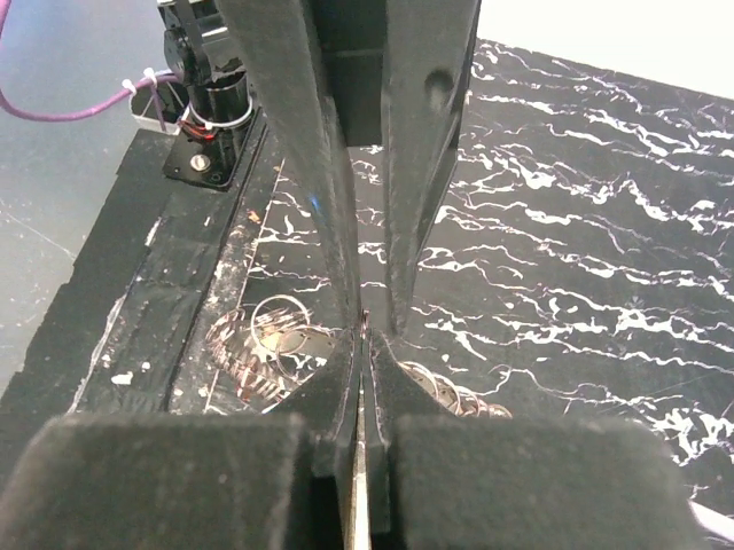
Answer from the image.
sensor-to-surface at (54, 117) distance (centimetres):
43.9
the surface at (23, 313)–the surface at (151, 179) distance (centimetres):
16.9
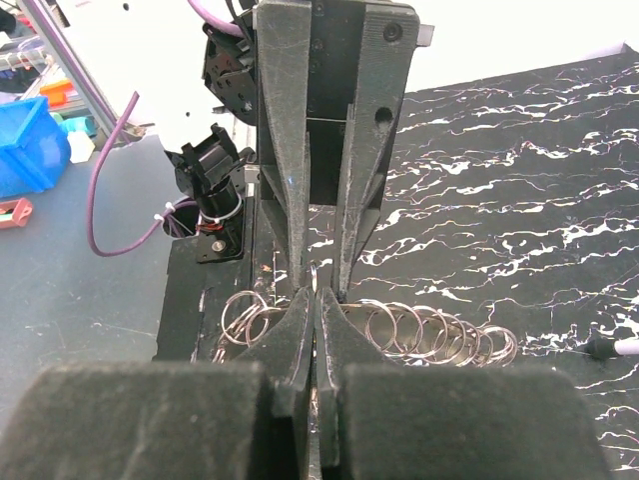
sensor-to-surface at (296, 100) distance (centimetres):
16.0
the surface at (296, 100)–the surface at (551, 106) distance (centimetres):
67.4
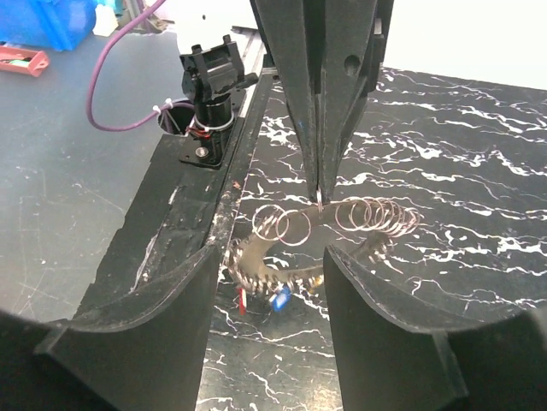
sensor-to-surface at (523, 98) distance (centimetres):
66.6
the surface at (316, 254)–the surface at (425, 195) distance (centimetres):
20.5
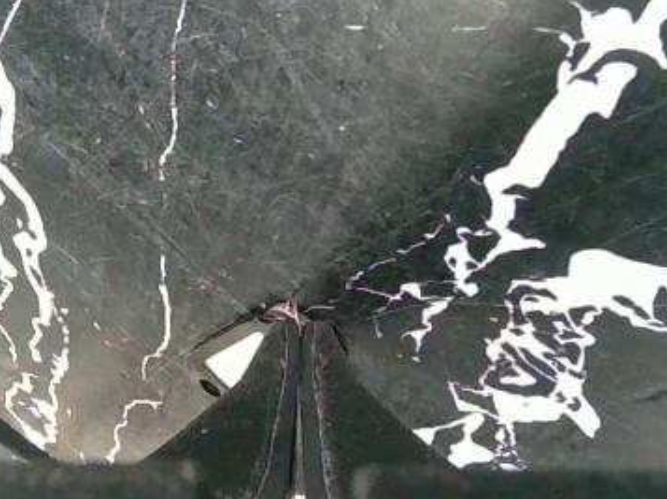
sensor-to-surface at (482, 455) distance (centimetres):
15.6
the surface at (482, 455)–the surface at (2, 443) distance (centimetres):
24.1
